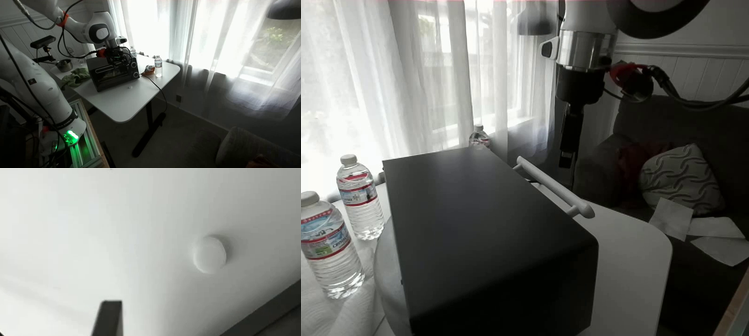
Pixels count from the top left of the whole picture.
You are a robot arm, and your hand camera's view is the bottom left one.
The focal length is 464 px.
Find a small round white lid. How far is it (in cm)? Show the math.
Location: (210, 254)
Edge pixels: (209, 235), (209, 273)
Apparent size = 273 - 235 = 38 px
Real size ~ 3.2 cm
Distance = focal length * real size / apparent size = 464 * 3.2 / 38 = 39.1 cm
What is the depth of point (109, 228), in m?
0.371
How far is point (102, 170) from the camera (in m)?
0.354
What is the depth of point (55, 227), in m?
0.376
